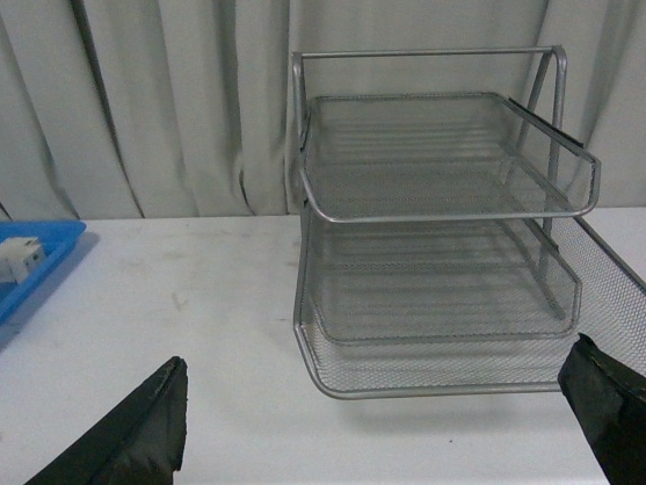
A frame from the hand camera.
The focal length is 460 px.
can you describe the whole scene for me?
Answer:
a silver wire mesh rack with stacked tiers stands on a white tabletop in front of pale grey curtains. on the left there's part of a blue tray with something whitish in it. two dark gripper fingers poke in from the bottom corners.
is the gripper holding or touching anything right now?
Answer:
no, the fingers are open with nothing between them.
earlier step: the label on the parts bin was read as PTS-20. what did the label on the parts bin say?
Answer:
PTS-20
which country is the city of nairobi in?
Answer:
nairobi is in kenya.
How far away does the rack at (x=448, y=389) sit from the point where this was shot? In cm, please.
Answer:
30.0
Now find how far pixel (x=23, y=152) is from the rack at (x=448, y=389). In cm, please.
Answer:
68.1
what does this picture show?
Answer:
it shows a metal mesh rack on a white table, seen from between two dark gripper fingers, with a blue tray off to the left.
